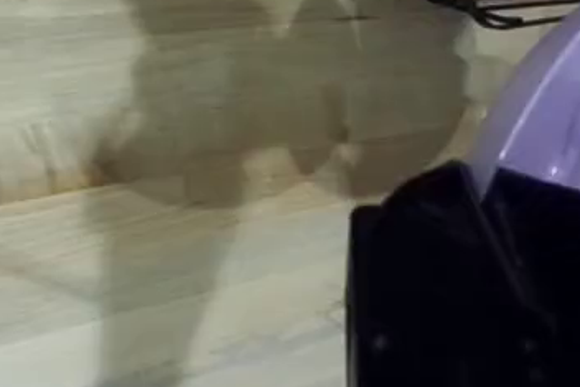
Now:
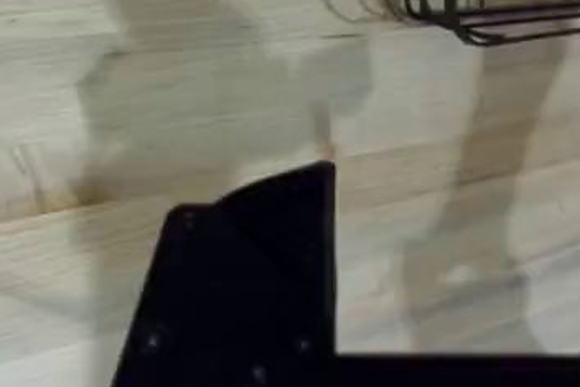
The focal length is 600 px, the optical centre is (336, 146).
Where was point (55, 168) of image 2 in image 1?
[67, 149]
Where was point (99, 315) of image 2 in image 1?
[110, 295]
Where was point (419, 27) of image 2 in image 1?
[434, 9]
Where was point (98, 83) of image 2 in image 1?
[110, 63]
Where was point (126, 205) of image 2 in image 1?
[137, 186]
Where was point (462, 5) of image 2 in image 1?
out of view
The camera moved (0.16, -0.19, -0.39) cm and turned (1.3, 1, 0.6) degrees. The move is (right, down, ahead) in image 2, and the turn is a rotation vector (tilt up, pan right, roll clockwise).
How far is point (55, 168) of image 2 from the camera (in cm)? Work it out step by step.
Same point in image 1: (67, 149)
Lens distortion: small
Corrected for the turn = (67, 149) rotated by (-1.3, -1, -0.6) degrees = (54, 166)
Shift in y = 166 - 168 = -2 px, too small to triangulate
Depth by eye ≈ 37.5 cm
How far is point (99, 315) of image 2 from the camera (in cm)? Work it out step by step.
Same point in image 1: (110, 295)
Lens distortion: small
Corrected for the turn = (110, 295) rotated by (-1.3, -1, -0.6) degrees = (98, 313)
Shift in y = 313 - 315 = -2 px, too small to triangulate
Depth by eye ≈ 40.2 cm
